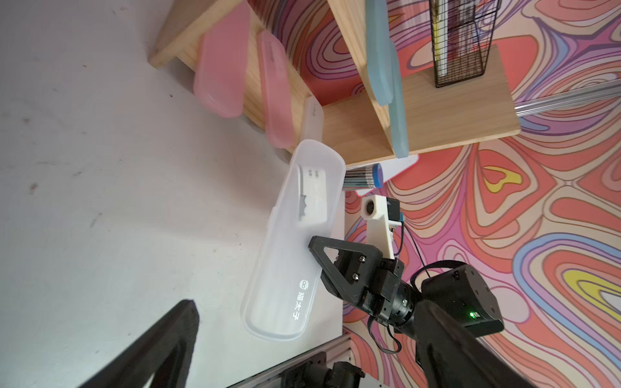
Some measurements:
Question: left or right for the pink case at (223,51)
Answer: Left.

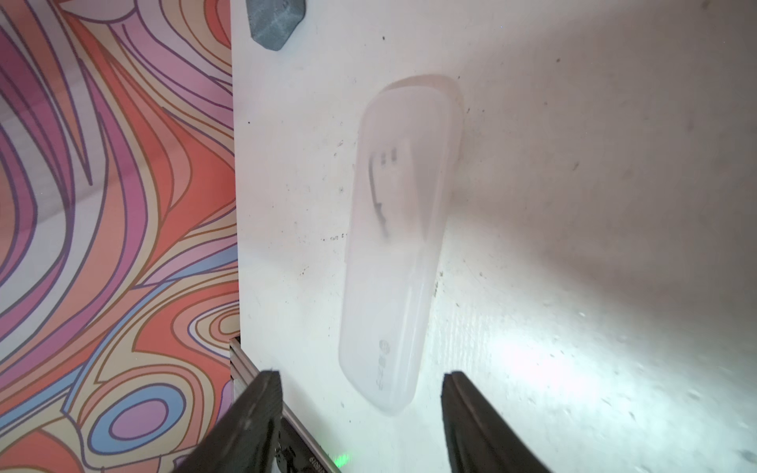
Question: left or right for the grey felt eraser block
Answer: Left.

